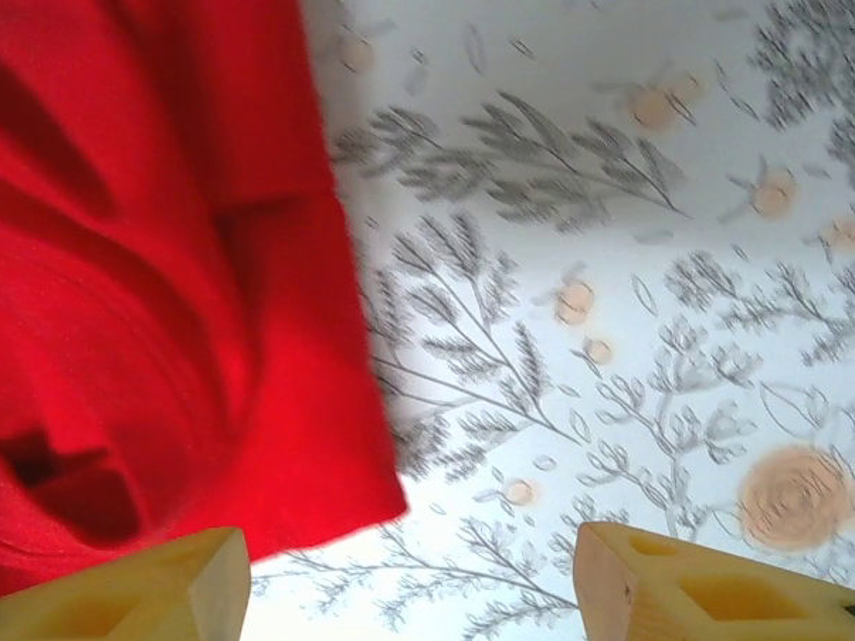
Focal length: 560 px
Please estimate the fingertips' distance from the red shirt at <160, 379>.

0.074 meters.

